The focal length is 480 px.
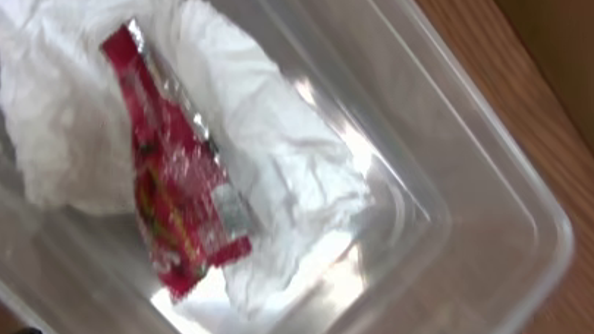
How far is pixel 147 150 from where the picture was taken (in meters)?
0.23

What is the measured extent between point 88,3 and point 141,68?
0.05 meters

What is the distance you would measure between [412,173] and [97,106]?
0.601 ft

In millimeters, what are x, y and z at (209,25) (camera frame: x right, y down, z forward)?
(-45, -72, 245)

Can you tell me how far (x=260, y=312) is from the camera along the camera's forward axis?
0.28 meters

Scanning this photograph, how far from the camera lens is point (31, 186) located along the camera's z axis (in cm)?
22.8

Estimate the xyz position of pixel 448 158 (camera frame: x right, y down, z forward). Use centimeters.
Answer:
(7.9, -0.4, 25.4)

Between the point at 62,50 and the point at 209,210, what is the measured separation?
105mm

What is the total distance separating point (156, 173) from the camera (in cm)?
23.5

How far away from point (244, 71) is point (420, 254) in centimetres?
15.8

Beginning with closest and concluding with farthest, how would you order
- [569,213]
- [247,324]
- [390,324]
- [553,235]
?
[553,235], [247,324], [390,324], [569,213]

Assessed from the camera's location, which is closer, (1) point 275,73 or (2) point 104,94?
(2) point 104,94

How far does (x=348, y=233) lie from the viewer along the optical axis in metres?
0.29

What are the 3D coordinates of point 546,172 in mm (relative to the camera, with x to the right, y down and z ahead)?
(174, 4, 339)

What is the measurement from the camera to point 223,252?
254mm

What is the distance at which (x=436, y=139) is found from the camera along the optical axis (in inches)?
9.84

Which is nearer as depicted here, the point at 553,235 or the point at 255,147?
the point at 553,235

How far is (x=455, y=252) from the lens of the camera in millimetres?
310

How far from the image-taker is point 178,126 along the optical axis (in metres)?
0.23

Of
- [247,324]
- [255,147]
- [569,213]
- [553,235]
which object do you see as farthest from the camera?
[569,213]

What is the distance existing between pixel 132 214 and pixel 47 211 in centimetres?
4.5

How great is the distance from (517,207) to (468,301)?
4.65 inches

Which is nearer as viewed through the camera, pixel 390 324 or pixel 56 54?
pixel 56 54
